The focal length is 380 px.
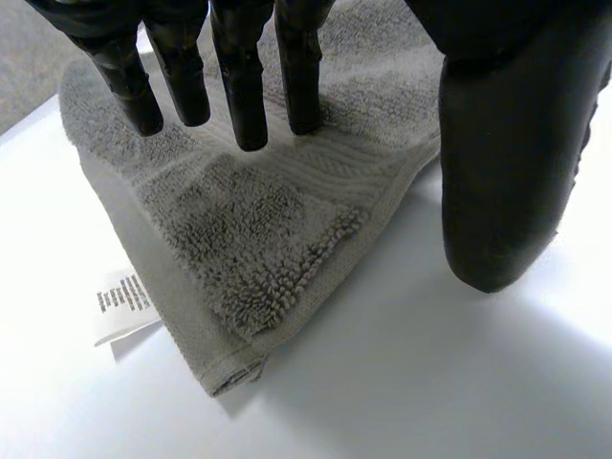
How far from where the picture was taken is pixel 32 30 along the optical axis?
1.843 feet

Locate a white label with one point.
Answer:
(122, 304)

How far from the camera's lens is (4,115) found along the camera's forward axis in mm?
585
